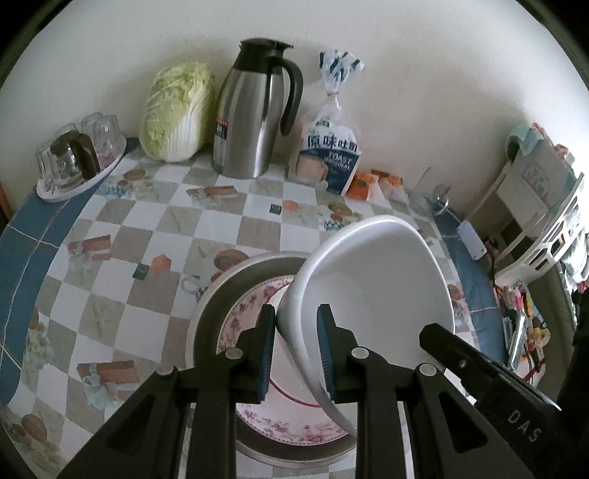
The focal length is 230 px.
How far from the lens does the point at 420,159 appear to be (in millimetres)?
512

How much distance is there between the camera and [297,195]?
1.438 ft

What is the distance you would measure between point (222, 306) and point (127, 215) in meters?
0.26

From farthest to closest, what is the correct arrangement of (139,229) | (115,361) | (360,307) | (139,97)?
(139,97) > (139,229) > (115,361) > (360,307)

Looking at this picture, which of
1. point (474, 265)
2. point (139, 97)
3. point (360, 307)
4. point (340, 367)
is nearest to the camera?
point (340, 367)

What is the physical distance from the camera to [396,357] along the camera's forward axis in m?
0.14

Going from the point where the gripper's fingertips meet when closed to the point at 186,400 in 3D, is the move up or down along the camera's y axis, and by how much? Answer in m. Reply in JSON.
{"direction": "down", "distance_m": 0.018}

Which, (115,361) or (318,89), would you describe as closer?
(115,361)

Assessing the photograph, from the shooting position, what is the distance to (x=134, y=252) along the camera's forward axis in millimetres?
273

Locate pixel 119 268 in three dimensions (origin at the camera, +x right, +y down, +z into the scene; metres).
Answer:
(-0.250, 0.021, 0.252)

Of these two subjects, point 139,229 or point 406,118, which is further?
point 406,118

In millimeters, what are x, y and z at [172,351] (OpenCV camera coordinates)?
(-141, 114, 218)

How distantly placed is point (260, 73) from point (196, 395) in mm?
409

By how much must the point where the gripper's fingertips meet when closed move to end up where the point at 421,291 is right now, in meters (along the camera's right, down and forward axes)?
(0.087, -0.009, 0.003)

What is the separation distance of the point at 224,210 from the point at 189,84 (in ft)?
0.79

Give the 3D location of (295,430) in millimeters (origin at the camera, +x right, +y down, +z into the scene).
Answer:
(1, 170, 169)

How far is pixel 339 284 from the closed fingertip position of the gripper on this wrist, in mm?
41

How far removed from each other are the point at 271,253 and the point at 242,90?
0.933 ft

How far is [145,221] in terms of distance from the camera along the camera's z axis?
0.31m

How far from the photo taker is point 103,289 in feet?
0.74

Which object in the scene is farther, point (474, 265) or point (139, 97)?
point (474, 265)

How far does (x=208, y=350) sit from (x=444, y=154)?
0.69 m

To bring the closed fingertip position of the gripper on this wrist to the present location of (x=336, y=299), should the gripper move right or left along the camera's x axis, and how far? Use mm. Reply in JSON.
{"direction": "right", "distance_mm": 30}

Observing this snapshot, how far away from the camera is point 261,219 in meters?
0.37

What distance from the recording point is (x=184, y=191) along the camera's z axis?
1.214 feet

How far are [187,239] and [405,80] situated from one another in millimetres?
556

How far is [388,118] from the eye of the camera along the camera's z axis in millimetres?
435
